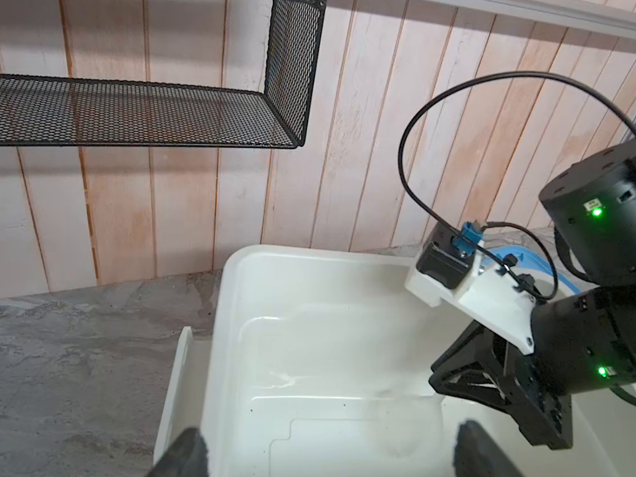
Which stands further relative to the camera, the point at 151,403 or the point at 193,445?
the point at 151,403

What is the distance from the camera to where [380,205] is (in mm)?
633

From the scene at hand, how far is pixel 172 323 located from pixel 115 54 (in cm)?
28.0

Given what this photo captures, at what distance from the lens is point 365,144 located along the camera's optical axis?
1.829ft

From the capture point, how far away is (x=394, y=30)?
1.577ft

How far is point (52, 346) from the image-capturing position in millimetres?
453

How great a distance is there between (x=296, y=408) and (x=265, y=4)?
0.39 meters

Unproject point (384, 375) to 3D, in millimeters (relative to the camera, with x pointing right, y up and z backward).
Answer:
(72, -136, -456)

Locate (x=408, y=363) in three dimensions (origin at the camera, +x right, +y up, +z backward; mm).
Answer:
(97, -124, -450)

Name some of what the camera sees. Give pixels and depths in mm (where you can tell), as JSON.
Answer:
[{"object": "thin black cable", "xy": [517, 74]}, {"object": "white bracket", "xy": [487, 292], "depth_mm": 280}, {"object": "blue connector", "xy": [469, 233], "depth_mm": 274}]

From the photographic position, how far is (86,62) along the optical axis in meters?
0.38

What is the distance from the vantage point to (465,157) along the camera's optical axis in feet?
2.11

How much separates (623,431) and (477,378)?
11.1 cm

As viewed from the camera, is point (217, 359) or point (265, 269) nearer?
point (217, 359)

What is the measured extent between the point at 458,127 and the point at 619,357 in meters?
0.42

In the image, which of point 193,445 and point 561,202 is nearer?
point 193,445

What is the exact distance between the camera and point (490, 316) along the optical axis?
278 mm

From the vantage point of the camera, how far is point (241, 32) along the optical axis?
0.42m
